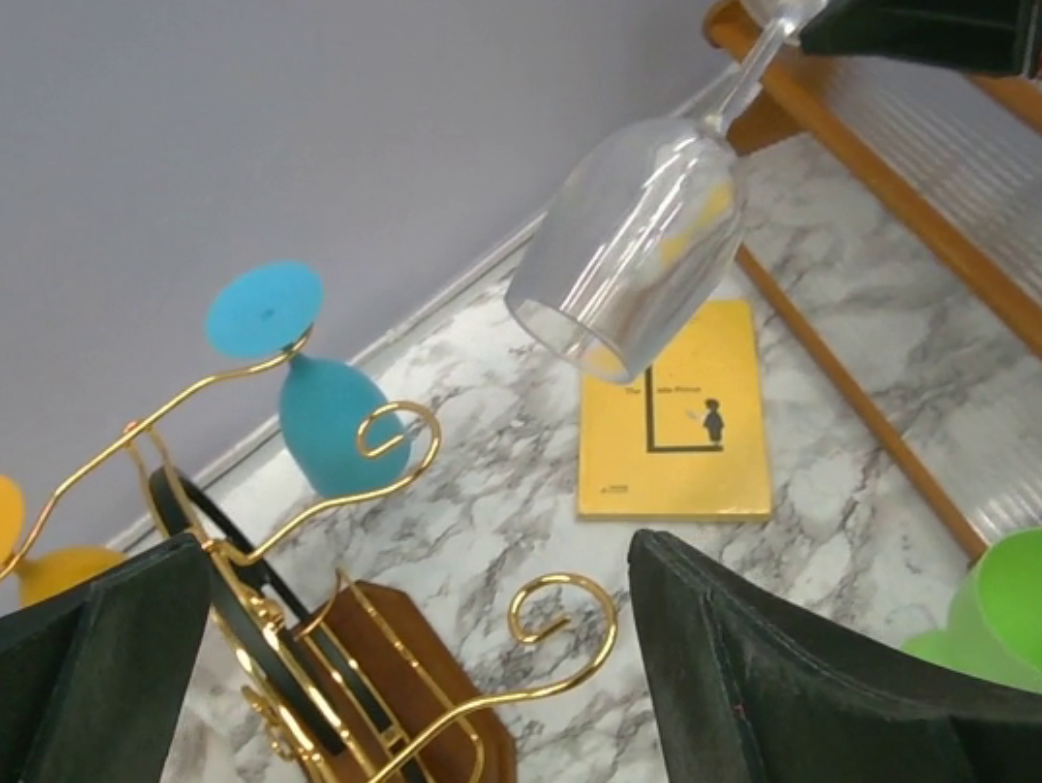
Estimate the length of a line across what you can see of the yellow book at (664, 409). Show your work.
Real size: about 14.7 cm
Opposite edges: (582, 409), (762, 409)
Size in pixels = 762 - 582 = 180 px
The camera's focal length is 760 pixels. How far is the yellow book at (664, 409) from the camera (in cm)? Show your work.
Depth = focal length * real size / size in pixels = 760 * 14.7 / 180 = 62.1 cm
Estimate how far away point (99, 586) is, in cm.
11.0
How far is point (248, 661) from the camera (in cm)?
31.4
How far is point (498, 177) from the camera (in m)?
0.75
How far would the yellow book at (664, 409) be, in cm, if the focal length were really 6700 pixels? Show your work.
Depth = focal length * real size / size in pixels = 6700 * 14.7 / 180 = 547.2 cm
